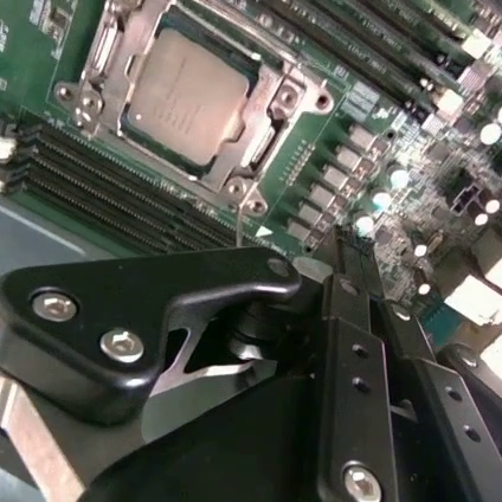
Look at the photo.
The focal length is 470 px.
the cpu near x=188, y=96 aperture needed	42 mm
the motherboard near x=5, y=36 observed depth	189 mm
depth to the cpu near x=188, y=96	189 mm
